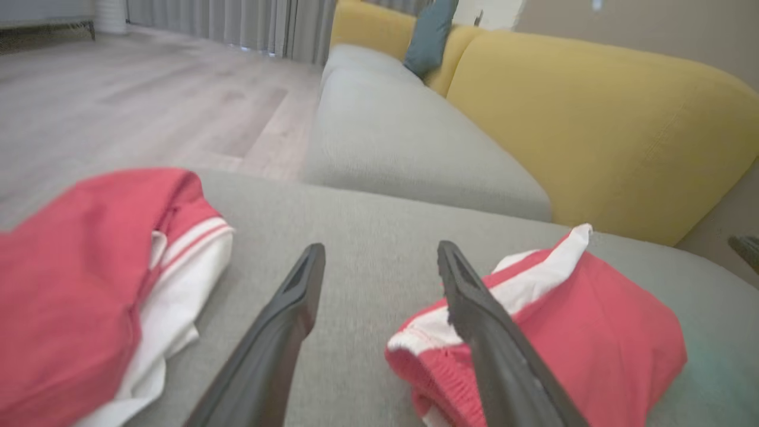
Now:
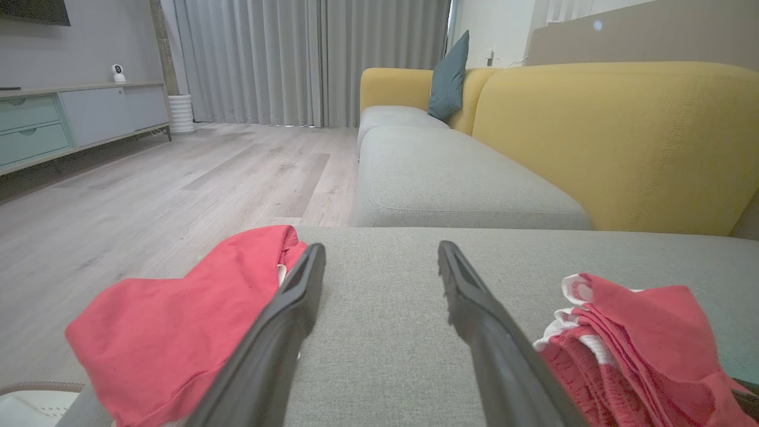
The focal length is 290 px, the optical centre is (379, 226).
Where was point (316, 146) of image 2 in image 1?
[273, 78]
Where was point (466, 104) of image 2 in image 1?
[446, 63]
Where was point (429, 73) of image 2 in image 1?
[412, 19]
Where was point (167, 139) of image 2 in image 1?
[89, 37]
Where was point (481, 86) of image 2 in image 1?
[464, 45]
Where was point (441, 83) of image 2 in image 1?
[423, 33]
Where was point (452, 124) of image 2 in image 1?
[427, 82]
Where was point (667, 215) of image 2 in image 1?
[628, 219]
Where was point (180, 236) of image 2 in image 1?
[85, 160]
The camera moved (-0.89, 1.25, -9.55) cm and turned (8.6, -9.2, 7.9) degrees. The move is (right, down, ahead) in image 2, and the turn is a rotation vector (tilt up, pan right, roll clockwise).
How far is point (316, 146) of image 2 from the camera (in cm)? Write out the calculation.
In image 1: (273, 78)
Lens distortion: small
Corrected for the turn = (273, 78) rotated by (-8.6, 9.2, -7.9) degrees = (313, 146)
Parallax in x = 313 - 316 = -3 px, too small to triangulate
Depth ≈ 264.7 cm
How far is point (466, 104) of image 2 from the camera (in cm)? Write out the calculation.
In image 1: (446, 63)
Lens distortion: small
Corrected for the turn = (446, 63) rotated by (-8.6, 9.2, -7.9) degrees = (470, 100)
Parallax in x = 470 - 466 = 4 px, too small to triangulate
Depth ≈ 167.7 cm
